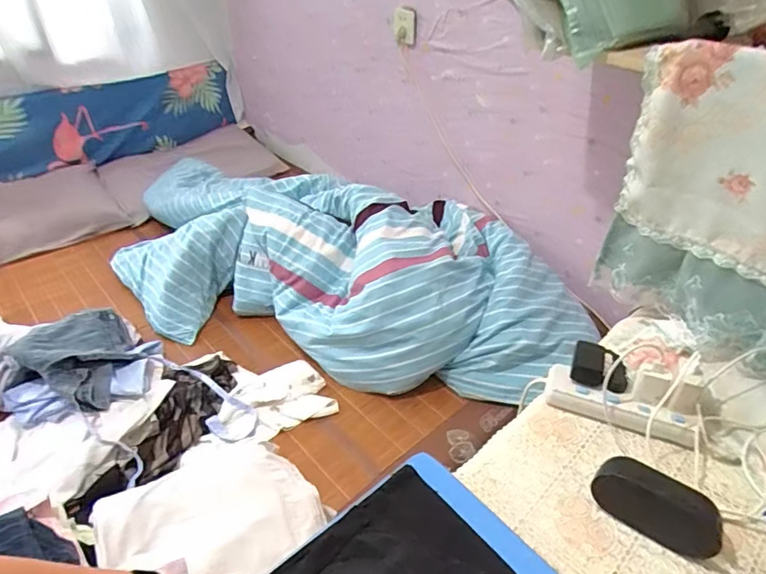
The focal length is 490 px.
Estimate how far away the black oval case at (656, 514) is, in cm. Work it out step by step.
Endpoints: (595, 473), (722, 541)
Physical size ≈ 17.2 cm
Size in the image = √((722 - 595)² + (541 - 473)²) = 144 px
Distance = focal length · physical size / size in the image = 490 · 17.2 / 144 = 58.5 cm
